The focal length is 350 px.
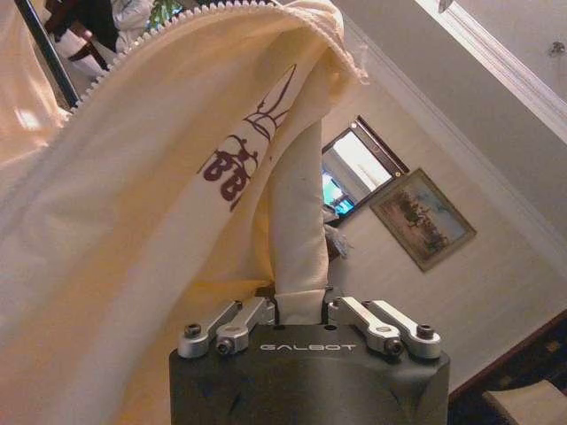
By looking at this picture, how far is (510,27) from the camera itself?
86.88 inches

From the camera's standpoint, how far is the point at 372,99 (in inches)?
141.14

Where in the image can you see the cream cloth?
(297, 230)

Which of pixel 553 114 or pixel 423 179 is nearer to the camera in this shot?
pixel 553 114

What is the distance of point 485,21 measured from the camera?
2343 mm

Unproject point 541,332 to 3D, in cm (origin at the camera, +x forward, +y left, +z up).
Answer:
(297.4, -227.0, -101.9)

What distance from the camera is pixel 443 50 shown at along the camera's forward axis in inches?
107.68

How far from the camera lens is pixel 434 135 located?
3433 mm

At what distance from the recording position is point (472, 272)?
3237mm

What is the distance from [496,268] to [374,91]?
6.882ft

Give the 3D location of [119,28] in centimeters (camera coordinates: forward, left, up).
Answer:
(322.9, 150.5, 175.2)

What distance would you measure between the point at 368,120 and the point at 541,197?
1.679m

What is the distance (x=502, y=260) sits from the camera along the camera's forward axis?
3203 millimetres

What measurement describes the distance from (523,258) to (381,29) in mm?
2525

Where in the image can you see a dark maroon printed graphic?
(237, 163)

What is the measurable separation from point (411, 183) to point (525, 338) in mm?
1693

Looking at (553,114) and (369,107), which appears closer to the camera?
(553,114)

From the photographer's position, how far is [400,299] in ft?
10.880
